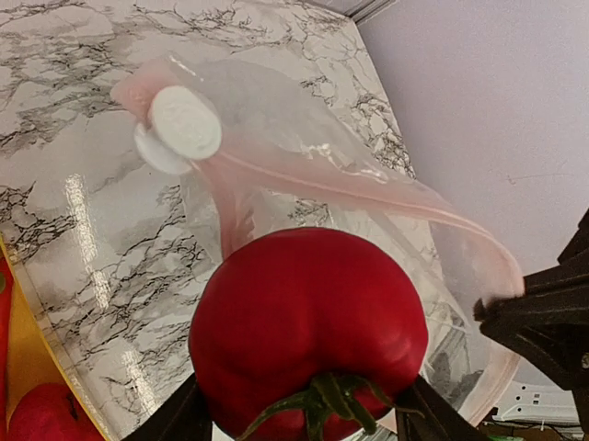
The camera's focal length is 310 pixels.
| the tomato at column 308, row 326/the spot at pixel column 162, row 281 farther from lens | the spot at pixel column 162, row 281 |
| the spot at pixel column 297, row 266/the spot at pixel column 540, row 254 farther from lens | the spot at pixel column 540, row 254 |
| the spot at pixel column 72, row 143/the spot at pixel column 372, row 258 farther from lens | the spot at pixel column 72, row 143 |
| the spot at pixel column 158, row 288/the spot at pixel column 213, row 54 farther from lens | the spot at pixel column 213, row 54 |
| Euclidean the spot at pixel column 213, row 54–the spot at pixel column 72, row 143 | 20.2 cm |
